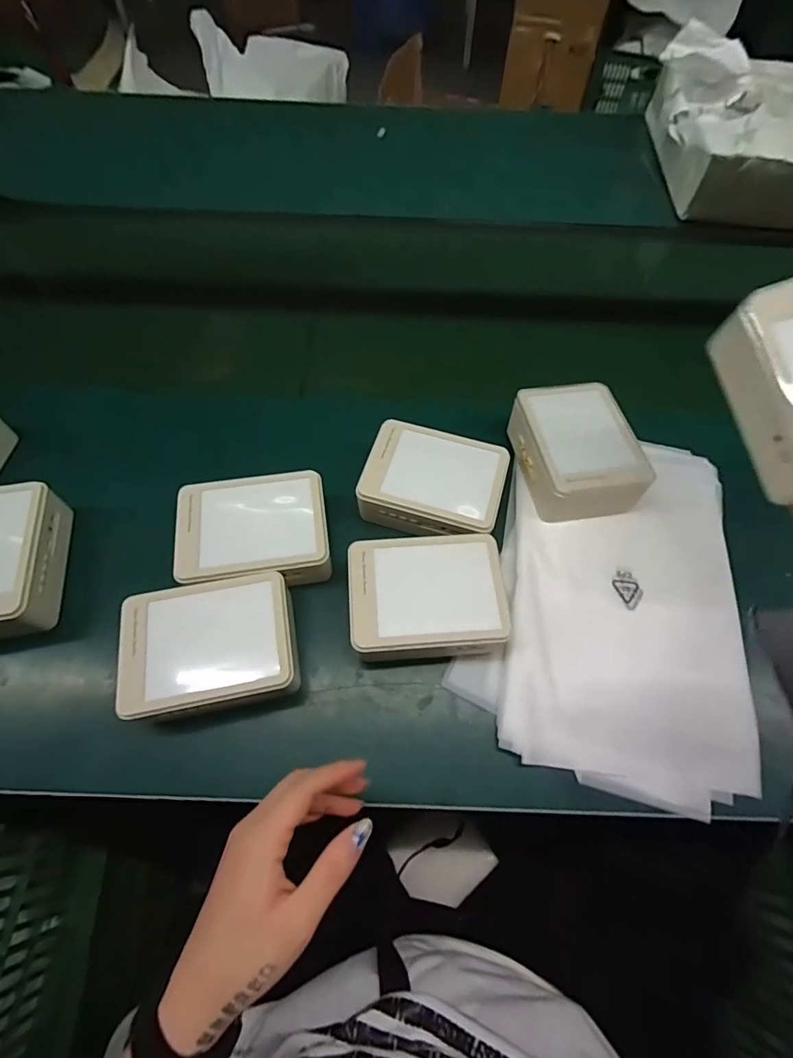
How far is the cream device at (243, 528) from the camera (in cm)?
46.7
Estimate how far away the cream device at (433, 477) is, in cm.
49.4
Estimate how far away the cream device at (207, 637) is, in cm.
42.5
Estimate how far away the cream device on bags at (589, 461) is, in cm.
50.5
